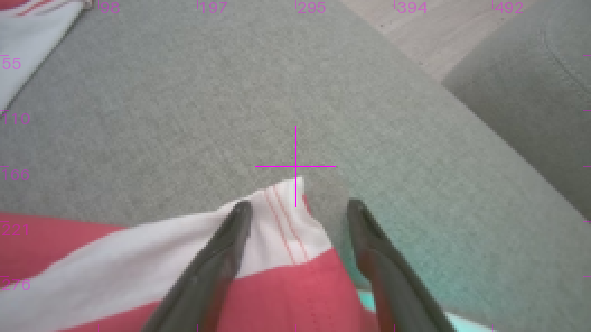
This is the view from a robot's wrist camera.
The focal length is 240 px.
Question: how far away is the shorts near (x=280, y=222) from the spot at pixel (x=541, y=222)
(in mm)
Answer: 132 millimetres

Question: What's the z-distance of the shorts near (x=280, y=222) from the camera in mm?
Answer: 97 millimetres

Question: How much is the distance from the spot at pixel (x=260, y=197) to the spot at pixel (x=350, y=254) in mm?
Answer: 45 millimetres

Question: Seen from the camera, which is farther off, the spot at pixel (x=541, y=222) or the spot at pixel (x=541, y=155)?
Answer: the spot at pixel (x=541, y=155)

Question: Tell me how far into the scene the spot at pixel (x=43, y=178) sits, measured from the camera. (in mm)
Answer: 109 millimetres

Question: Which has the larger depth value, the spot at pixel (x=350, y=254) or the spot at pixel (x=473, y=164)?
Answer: the spot at pixel (x=473, y=164)

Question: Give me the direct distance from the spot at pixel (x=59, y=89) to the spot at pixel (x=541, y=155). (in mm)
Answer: 389 millimetres

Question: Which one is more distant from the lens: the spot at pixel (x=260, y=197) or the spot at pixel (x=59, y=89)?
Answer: the spot at pixel (x=59, y=89)

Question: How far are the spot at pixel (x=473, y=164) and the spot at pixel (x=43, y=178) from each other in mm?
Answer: 217 millimetres

